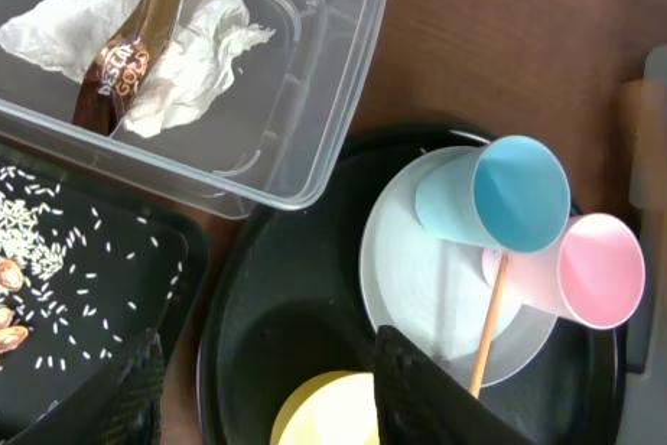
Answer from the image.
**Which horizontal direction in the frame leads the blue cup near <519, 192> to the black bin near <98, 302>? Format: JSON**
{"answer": "left"}

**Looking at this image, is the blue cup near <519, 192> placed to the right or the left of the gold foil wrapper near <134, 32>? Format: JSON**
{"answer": "right"}

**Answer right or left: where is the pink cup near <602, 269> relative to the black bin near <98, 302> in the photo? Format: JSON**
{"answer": "right"}

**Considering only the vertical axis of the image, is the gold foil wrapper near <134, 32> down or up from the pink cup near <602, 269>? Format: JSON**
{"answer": "up"}

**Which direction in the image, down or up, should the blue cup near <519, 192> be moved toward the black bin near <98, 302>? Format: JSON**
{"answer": "down"}

